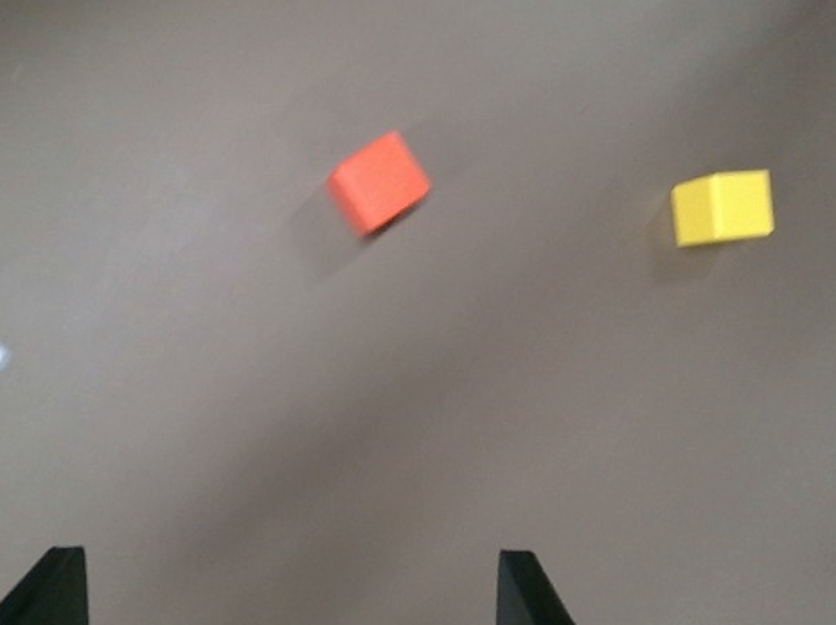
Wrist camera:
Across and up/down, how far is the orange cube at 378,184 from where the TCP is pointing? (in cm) right 3.7, up 11.5
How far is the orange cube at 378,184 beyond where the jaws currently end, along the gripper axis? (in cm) 33.4
